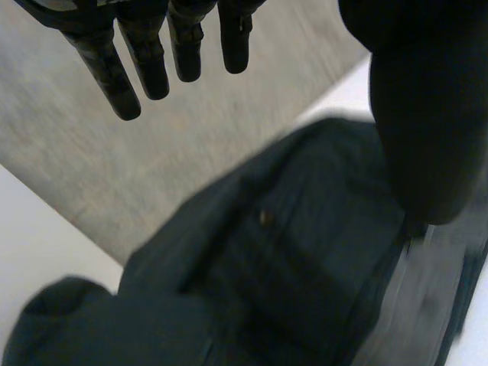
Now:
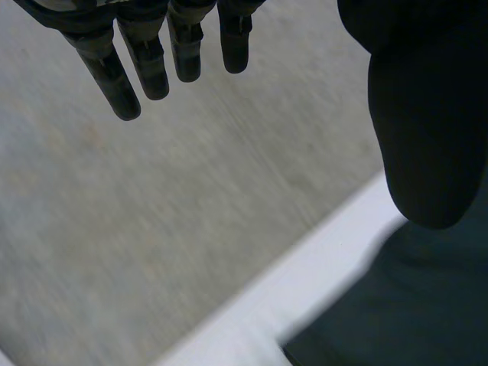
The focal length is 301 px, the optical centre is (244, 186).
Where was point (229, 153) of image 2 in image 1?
out of view
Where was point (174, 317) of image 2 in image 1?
[204, 170]
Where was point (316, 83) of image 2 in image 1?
out of view
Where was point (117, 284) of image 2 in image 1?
[145, 136]
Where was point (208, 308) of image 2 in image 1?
[236, 162]
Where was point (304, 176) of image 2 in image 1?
[329, 24]
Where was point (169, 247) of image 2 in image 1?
[194, 98]
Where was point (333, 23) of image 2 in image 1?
out of view
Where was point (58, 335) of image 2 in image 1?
[93, 187]
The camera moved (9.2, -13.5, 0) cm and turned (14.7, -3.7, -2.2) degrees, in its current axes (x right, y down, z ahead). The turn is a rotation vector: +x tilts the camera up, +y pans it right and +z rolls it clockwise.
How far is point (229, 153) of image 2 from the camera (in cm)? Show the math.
In image 1: out of view, so can't triangulate
Estimated depth ≈ 60.1 cm
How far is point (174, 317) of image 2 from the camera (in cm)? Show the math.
In image 1: (204, 170)
Lens distortion: small
Without the rotation = (204, 170) rotated by (-14.7, 3.7, 2.2) degrees = (222, 247)
Disparity in y = 247 - 317 = -70 px
Pixels from centre = 247 - 186 = 61 px
Depth = (focal length * move down - pixels from centre * move ahead) / disparity = (301 * (-13.5) - 61 * 0) / (-70) = (-4063.5 - 0) / (-70) = -4063.5 / (-70) = 58.0 cm
